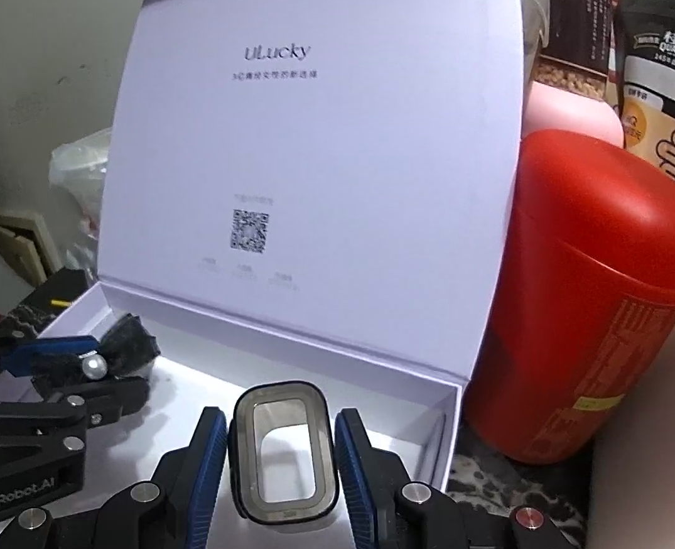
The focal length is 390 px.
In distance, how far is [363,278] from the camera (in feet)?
0.540

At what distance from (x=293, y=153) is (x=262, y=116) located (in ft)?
0.083

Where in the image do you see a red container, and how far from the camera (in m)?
(603, 296), 0.115 m

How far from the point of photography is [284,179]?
0.558 feet

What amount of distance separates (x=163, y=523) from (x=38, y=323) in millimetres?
305

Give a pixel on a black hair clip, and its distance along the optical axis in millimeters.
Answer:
(129, 349), 156 millimeters

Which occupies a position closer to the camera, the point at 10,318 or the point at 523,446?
the point at 523,446

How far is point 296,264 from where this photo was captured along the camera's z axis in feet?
0.567

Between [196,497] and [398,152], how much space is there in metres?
0.141

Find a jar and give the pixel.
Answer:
[571,13]

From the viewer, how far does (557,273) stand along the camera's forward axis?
12.8 centimetres

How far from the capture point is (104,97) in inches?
16.96

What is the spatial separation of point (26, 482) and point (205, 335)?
5.30 inches

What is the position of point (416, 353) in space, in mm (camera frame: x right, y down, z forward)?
(34, 33, 161)

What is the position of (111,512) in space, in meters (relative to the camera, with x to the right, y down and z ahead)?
(-0.043, 0.046, 0.055)

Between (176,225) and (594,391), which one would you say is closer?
(594,391)

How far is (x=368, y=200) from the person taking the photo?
0.526ft

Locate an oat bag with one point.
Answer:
[672, 76]

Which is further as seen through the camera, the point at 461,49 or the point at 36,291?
the point at 36,291

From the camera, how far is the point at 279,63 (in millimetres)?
165

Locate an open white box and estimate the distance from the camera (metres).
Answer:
(452, 421), 0.145 metres

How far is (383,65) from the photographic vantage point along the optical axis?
5.96 inches

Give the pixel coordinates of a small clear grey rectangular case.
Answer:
(282, 516)
